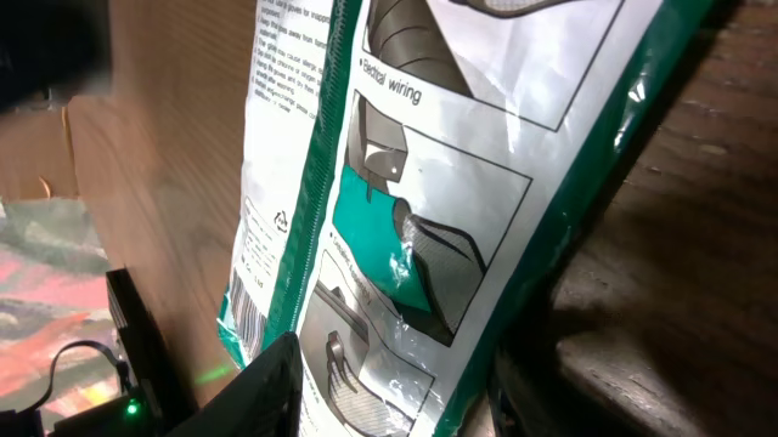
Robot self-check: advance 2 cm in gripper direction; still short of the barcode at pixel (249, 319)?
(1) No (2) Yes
2
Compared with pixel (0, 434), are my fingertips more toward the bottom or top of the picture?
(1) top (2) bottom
1
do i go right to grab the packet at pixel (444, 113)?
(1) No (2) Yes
2
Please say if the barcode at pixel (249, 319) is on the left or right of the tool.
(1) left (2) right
1
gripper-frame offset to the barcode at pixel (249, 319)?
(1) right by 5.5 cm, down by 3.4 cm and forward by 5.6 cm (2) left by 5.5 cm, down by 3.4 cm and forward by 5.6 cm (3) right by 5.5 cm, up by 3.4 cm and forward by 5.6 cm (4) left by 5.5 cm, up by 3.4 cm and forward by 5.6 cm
2
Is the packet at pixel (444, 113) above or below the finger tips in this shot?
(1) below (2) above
2
